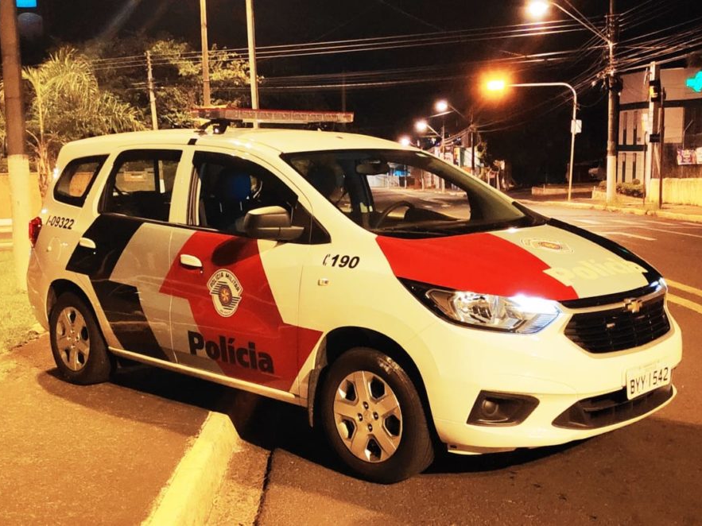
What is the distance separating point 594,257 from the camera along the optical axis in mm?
4061

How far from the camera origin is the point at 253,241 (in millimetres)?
4393

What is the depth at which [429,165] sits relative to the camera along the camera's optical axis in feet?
17.4

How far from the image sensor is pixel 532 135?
2243 inches

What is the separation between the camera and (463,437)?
11.9 ft

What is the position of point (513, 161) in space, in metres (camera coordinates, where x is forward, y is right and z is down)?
(58.93, 12.40, -7.75)

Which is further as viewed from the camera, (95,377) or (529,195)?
(529,195)

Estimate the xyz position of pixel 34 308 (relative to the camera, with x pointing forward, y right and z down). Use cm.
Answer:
(600, -245, 35)

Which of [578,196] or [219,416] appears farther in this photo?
[578,196]

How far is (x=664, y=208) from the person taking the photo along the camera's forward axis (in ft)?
87.2

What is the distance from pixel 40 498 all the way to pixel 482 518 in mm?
2074

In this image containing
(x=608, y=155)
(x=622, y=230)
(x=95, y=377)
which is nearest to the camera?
(x=95, y=377)

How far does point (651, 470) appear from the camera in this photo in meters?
4.01

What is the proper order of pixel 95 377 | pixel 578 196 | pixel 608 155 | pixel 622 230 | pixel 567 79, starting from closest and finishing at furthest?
1. pixel 95 377
2. pixel 622 230
3. pixel 608 155
4. pixel 578 196
5. pixel 567 79

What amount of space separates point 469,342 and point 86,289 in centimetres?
307

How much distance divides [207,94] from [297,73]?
24848 mm

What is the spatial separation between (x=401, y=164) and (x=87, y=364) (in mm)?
2639

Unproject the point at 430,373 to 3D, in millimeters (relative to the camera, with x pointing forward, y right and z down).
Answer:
(3611, 372, 519)

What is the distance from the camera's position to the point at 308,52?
1576 inches

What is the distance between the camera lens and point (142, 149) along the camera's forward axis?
17.6 ft

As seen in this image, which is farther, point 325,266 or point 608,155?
point 608,155

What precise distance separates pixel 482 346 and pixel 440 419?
427 millimetres

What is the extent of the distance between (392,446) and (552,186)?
162 feet
